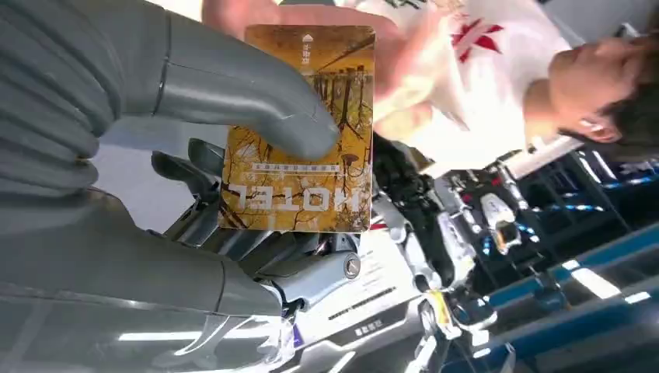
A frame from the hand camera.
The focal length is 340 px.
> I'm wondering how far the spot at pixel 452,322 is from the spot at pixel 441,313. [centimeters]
Approximately 7.0 centimeters
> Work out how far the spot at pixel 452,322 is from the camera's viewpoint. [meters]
Approximately 1.698 meters
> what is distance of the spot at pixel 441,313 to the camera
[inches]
Approximately 67.5 inches
